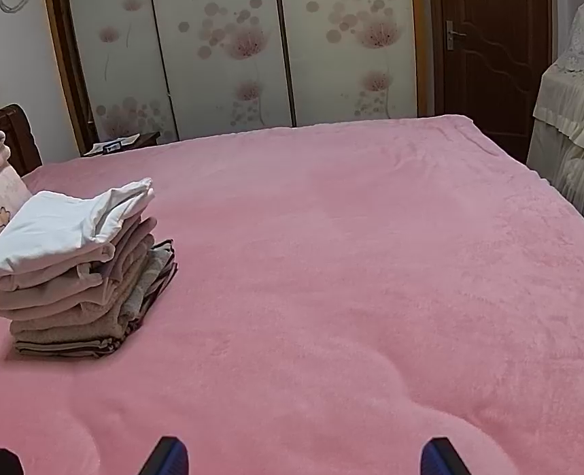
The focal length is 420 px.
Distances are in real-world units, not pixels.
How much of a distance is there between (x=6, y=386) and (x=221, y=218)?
55.8 cm

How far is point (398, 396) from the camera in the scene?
0.370 meters

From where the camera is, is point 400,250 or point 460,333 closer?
point 460,333

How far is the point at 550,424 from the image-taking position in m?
0.343

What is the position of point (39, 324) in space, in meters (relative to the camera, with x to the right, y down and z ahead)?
(-0.353, 0.103, 0.495)

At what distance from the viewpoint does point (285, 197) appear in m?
0.970

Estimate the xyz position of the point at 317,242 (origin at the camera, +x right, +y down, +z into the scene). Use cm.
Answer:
(4.5, 0.9, 73.6)

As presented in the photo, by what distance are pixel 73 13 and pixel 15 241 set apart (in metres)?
2.449

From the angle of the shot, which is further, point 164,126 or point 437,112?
point 437,112

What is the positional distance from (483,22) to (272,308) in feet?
9.434

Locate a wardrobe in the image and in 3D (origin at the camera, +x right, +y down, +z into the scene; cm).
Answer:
(234, 1), at (-31.4, -134.1, 204.4)

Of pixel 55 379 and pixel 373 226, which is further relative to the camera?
pixel 373 226

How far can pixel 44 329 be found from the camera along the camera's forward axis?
1.630ft

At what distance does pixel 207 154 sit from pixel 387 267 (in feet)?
3.385

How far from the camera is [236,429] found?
35.4 centimetres

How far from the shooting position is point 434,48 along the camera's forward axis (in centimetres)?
259.6

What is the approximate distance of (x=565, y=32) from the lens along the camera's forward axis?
7.617ft

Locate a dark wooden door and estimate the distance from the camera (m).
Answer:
[486, 14], 2.417 m

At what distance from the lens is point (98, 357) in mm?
487
